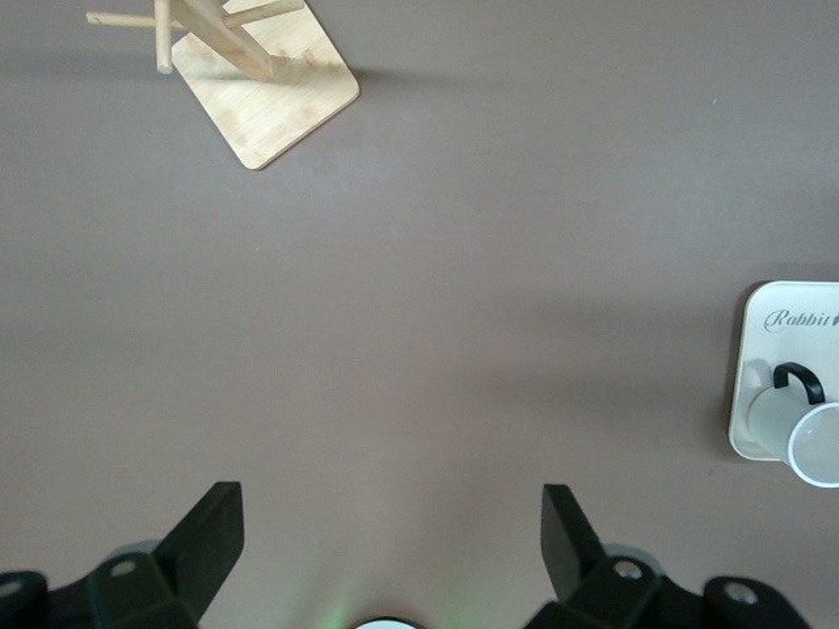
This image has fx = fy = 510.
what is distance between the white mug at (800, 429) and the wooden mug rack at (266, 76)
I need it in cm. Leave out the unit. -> 69.1
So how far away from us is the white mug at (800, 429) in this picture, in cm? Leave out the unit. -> 53.4
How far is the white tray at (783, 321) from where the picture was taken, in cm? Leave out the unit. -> 59.5
